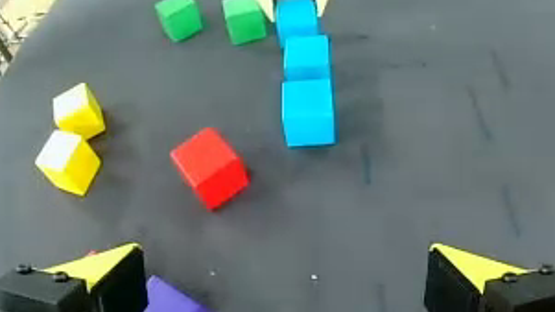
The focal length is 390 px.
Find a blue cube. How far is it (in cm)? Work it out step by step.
Position in the image: (310, 126)
Edge pixels: (306, 82), (310, 145)
Span in the image = √((310 - 306)² + (145 - 82)²) = 63 px
True span ≈ 3.8 cm
Distance from the camera = focal length × true span / span in the image = 390 × 3.8 / 63 = 23.5 cm
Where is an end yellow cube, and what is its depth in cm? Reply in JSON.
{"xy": [76, 108], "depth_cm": 25.1}
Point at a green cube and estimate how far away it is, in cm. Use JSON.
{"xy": [179, 12], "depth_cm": 32.1}
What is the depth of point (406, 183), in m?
0.220
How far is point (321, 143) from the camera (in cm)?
24.3
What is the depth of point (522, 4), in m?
0.326
